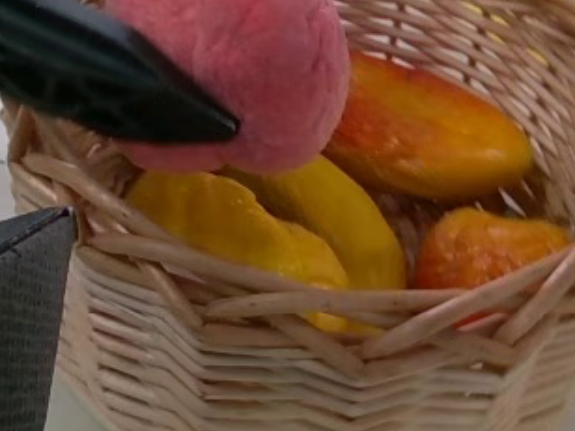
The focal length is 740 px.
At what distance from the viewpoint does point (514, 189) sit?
0.957 feet

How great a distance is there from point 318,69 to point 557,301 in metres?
0.069

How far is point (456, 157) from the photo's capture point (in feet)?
0.931

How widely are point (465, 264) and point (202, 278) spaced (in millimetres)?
120

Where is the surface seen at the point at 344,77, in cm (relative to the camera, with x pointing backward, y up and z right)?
(-16.7, 3.1, 1.3)

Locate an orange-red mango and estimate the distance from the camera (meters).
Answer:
(419,131), 0.285 meters

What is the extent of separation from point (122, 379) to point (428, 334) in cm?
8.6

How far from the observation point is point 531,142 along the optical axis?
292mm

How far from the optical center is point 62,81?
0.139 m

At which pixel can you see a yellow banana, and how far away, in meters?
(318, 211), 0.246 meters

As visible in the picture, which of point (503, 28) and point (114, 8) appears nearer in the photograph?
point (114, 8)

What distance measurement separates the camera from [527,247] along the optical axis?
24.0 cm

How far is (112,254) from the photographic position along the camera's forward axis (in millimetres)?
154

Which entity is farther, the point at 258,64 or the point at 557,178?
the point at 557,178

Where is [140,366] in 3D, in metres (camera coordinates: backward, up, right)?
(-0.181, -0.037, -0.036)

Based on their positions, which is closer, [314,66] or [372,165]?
[314,66]

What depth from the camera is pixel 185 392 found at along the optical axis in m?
0.178

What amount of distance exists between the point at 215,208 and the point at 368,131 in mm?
87

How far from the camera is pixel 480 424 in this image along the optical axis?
170 mm
